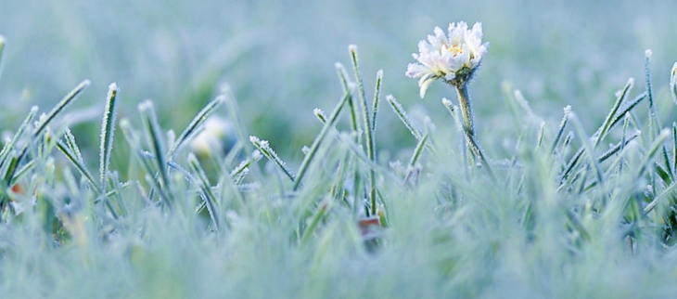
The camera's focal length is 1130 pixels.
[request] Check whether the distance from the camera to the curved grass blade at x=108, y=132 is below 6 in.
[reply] nope
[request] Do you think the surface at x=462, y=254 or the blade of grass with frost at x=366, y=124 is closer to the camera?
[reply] surface at x=462, y=254
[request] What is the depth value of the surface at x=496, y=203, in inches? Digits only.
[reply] 9.9
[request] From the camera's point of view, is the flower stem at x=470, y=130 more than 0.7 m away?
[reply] nope
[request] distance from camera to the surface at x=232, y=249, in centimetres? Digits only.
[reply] 24.3
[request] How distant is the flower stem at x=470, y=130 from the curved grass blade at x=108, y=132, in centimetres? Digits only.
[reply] 9.0
